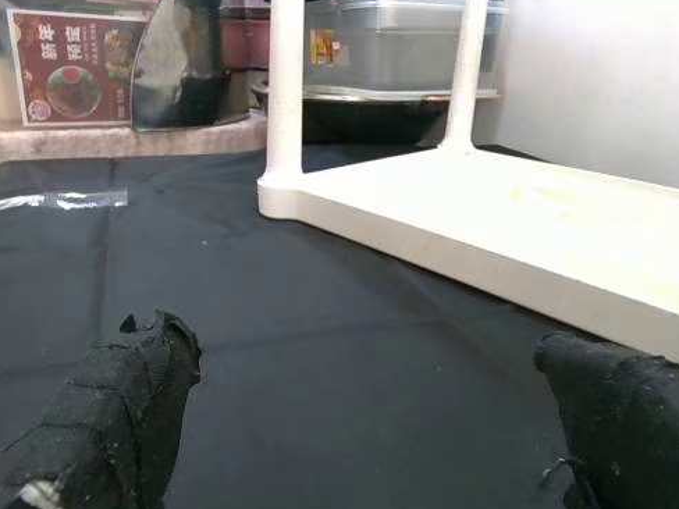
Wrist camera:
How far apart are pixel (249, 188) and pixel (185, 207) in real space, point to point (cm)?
Roughly 10.2 centimetres.

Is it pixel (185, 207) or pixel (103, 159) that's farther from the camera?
Pixel (103, 159).

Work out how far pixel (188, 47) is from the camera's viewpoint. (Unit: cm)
Roughly 104.3 centimetres.

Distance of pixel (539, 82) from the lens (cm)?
Roughly 89.4 centimetres.

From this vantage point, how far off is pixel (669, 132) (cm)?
Roughly 73.5 centimetres.

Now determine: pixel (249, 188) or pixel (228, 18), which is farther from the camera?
Pixel (228, 18).

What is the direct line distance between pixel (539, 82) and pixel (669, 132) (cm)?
Roughly 22.5 centimetres.

